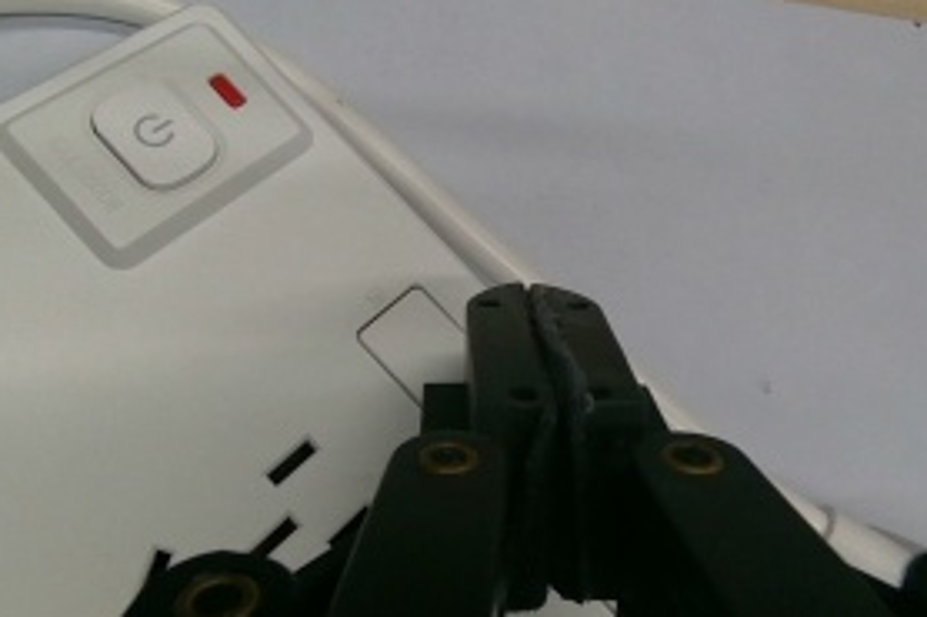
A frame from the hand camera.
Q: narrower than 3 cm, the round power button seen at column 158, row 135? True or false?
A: True
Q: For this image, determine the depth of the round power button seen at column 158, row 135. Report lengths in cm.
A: 11.0 cm
